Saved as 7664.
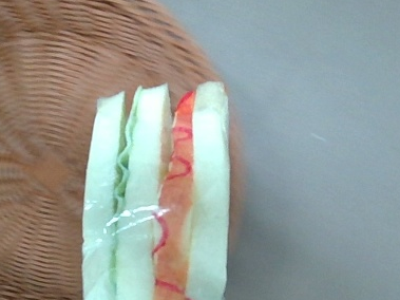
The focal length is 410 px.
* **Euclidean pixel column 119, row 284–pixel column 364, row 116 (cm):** 27
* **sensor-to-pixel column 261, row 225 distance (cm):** 33
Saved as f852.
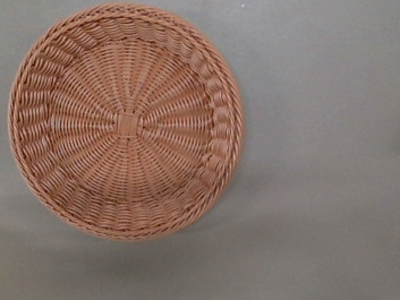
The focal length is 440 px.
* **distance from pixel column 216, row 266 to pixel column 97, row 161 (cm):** 23
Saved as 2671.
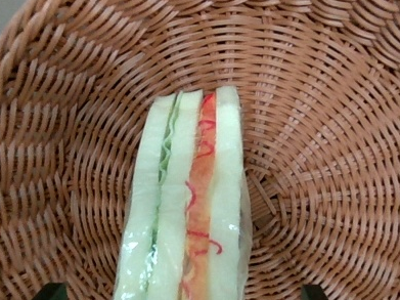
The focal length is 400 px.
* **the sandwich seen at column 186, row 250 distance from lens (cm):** 16
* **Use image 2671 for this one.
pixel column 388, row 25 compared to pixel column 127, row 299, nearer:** pixel column 127, row 299
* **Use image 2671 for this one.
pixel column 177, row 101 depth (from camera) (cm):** 21
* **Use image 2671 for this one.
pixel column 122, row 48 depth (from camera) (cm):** 22
